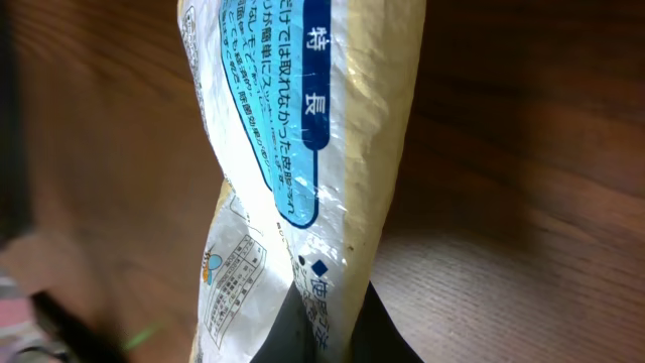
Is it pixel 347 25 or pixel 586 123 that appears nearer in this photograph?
pixel 347 25

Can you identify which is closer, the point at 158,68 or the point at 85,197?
the point at 158,68

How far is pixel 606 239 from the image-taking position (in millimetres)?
129

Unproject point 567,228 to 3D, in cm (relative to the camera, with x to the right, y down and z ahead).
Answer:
(10.3, 2.0, 13.4)

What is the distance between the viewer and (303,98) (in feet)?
0.226

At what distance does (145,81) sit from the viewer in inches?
9.31

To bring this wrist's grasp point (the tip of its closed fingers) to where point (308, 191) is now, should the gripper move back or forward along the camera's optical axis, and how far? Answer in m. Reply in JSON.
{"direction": "back", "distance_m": 0.025}

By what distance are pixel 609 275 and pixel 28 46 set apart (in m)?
0.456

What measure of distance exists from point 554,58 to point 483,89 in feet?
0.084

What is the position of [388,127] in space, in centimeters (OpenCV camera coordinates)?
(1.5, -1.1, 7.0)

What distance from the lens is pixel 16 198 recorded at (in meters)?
0.419

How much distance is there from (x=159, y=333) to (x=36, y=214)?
0.231 m

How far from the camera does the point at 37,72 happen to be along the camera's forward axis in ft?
1.010

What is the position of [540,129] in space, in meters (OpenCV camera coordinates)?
(0.089, -0.020, 0.130)

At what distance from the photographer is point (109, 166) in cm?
29.0

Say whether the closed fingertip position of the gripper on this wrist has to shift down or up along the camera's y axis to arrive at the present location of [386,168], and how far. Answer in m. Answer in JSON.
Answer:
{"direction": "up", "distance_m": 0.037}

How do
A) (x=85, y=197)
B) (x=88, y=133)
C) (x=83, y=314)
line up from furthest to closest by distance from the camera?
(x=83, y=314) > (x=85, y=197) > (x=88, y=133)

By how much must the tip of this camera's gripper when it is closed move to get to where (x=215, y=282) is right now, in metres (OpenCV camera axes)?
(-0.046, 0.011, 0.049)

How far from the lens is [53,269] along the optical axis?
0.421 m

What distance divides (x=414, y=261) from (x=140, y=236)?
0.809 ft

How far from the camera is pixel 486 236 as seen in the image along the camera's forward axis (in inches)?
5.93

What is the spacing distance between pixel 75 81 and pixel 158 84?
0.368 ft

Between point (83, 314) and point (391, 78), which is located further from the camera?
point (83, 314)

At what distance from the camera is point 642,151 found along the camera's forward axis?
4.60 inches

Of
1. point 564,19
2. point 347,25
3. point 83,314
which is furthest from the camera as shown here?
point 83,314

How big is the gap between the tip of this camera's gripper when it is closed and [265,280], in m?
0.039

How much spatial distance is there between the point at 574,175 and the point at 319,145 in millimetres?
117
